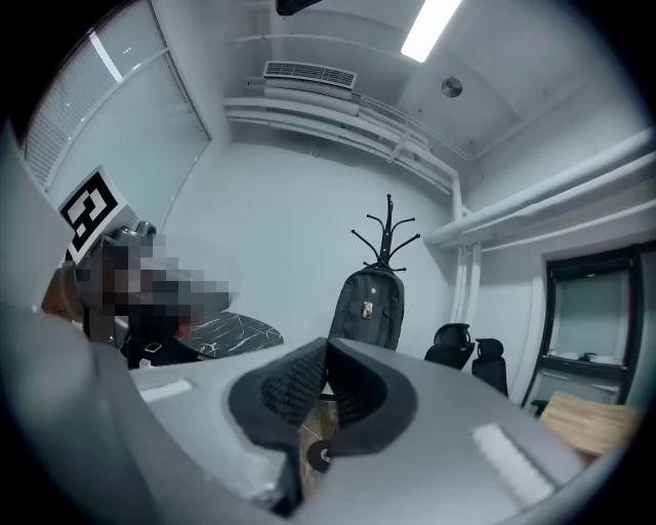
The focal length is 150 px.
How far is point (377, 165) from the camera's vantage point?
5.905ft

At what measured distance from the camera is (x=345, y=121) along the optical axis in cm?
125.1

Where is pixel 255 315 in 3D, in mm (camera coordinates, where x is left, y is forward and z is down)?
(673, 1308, 506)

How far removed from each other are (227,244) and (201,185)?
2.796 ft

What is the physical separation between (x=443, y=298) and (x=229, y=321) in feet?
7.693

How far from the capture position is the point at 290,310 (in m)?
1.364

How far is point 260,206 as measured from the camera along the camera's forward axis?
146.9 centimetres

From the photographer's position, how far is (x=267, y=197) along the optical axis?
1496 millimetres

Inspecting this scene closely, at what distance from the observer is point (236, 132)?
5.017 ft

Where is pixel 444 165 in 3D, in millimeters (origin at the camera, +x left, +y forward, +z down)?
(-1328, 1364, -1091)

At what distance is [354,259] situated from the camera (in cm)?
154.3

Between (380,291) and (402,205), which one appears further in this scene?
(402,205)

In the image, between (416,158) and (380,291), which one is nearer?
(380,291)

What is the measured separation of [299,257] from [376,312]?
3.171 ft

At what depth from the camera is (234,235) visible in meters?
1.383

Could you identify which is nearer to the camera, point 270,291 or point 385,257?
point 385,257

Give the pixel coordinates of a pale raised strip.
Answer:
(503, 460)

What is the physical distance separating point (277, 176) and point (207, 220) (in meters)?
0.889
